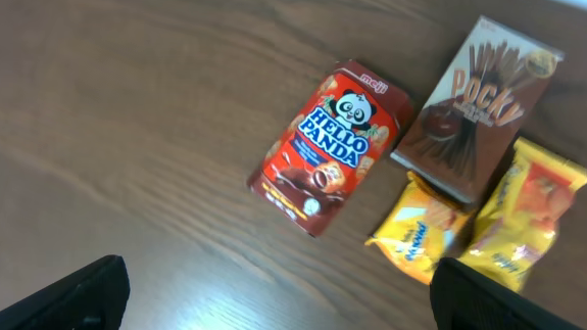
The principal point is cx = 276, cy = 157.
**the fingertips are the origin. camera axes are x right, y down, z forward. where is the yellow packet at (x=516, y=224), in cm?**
[18.9, 2.0, 16.4]

